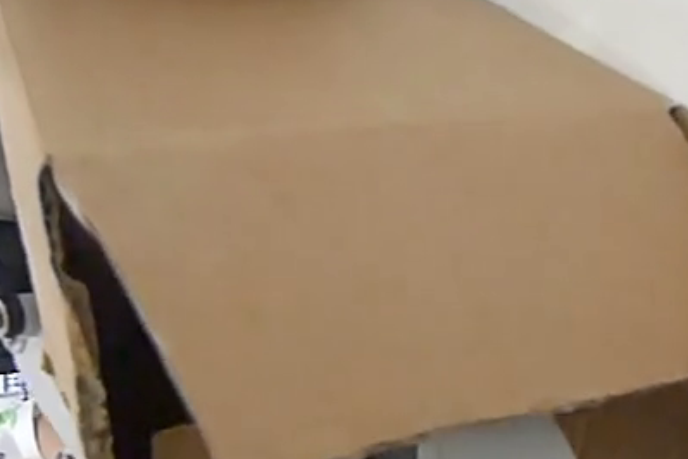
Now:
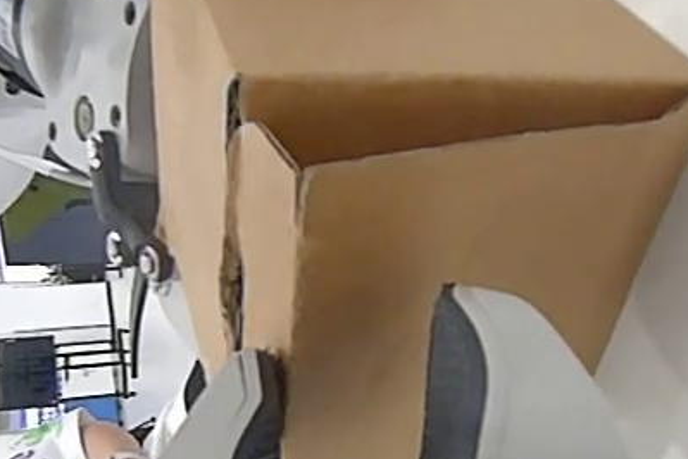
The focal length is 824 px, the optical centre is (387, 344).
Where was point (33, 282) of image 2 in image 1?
out of view
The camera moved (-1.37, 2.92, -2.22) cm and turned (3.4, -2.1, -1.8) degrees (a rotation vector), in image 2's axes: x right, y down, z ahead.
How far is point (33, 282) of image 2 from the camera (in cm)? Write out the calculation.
Same point in image 1: out of view, so can't triangulate
Depth: about 551.7 cm
